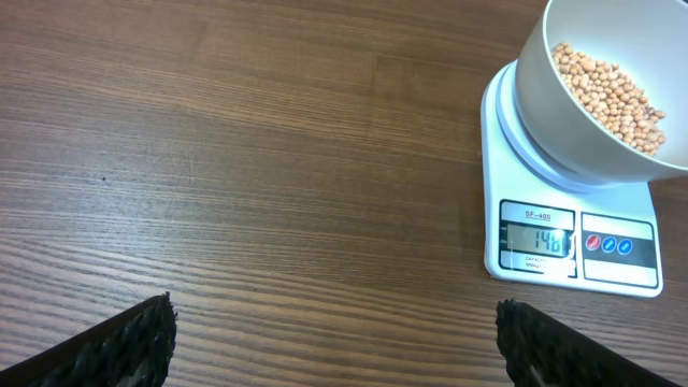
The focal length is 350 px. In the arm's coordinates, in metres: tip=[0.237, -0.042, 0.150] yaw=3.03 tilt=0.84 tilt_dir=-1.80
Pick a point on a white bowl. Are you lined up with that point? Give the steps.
White bowl: pixel (629, 31)
Going straight down, the gripper lands at: (311, 326)
Offset right in the picture ≈ 0.258 m
Offset up in the picture ≈ 0.237 m
Picture right, in the arm's axes = (cos(yaw), sin(yaw)) = (cos(3.03), sin(3.03)) = (-0.994, 0.111)
Picture up, in the arm's axes = (-sin(yaw), cos(yaw)) = (-0.111, -0.994)
Move = offset right * picture right + offset up * picture up = 0.258 * (-0.994, 0.111) + 0.237 * (-0.111, -0.994) = (-0.283, -0.207) m
Goal = tip + move = (0.237, -0.042) + (-0.283, -0.207) = (-0.046, -0.249) m
Length of the move = sqrt((-0.283)^2 + (-0.207)^2) = 0.351 m
Lined up (within 0.02 m)? 0.351 >= 0.02, so no
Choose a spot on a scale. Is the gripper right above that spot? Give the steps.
Scale: pixel (572, 238)
Going straight down, the gripper lands at: (311, 326)
Offset right in the picture ≈ 0.207 m
Offset up in the picture ≈ 0.067 m
Picture right, in the arm's axes = (cos(yaw), sin(yaw)) = (cos(3.03), sin(3.03)) = (-0.994, 0.111)
Picture up, in the arm's axes = (-sin(yaw), cos(yaw)) = (-0.111, -0.994)
Move = offset right * picture right + offset up * picture up = 0.207 * (-0.994, 0.111) + 0.067 * (-0.111, -0.994) = (-0.213, -0.044) m
Goal = tip + move = (0.237, -0.042) + (-0.213, -0.044) = (0.024, -0.086) m
Length of the move = sqrt((-0.213)^2 + (-0.044)^2) = 0.217 m
Lined up (within 0.02 m)? 0.217 >= 0.02, so no
